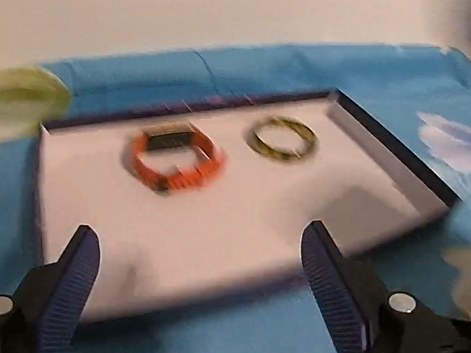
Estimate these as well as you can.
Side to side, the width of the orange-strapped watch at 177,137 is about 7 cm.
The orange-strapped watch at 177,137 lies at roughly 31 cm from the camera.
